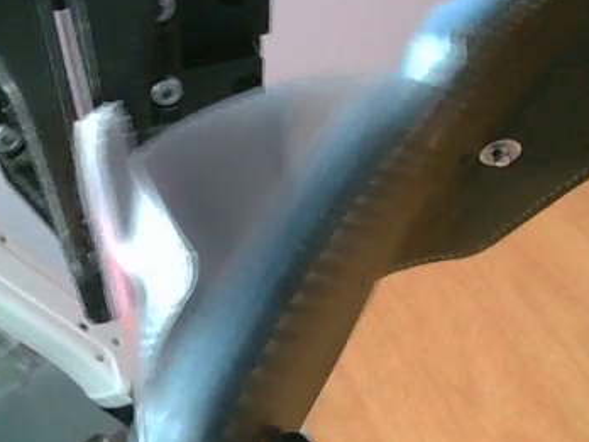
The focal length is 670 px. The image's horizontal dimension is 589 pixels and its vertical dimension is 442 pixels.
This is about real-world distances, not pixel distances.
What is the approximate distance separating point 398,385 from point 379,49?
1.287 ft

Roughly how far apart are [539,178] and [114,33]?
0.083 meters

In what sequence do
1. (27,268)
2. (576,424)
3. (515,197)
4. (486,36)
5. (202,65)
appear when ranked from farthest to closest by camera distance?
(576,424) > (27,268) > (202,65) > (515,197) > (486,36)

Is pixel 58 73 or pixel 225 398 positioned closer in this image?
pixel 225 398

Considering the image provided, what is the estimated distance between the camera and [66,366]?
0.482 m

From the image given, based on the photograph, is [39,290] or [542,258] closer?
[39,290]

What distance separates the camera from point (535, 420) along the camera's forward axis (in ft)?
1.685

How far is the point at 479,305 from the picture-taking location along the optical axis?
60.3cm

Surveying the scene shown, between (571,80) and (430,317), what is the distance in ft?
1.706

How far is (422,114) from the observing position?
3.90 inches

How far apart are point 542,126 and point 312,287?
0.060 m

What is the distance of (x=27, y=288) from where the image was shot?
456 millimetres

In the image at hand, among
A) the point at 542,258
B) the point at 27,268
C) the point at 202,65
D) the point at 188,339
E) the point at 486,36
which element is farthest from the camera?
the point at 542,258

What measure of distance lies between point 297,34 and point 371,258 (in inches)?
27.07

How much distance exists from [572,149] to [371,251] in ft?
0.183

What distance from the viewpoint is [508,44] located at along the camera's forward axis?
106 millimetres

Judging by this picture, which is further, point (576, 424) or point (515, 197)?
point (576, 424)

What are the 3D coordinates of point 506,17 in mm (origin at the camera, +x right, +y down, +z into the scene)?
(31, -30, 104)

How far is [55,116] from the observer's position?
0.111 metres

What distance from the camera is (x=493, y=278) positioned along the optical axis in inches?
24.24

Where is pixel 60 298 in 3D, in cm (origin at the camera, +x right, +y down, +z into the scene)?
(-17.3, 5.8, 47.3)

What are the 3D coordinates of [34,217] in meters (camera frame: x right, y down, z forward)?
(-0.308, -0.004, 0.759)

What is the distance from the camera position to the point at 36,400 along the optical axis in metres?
0.804
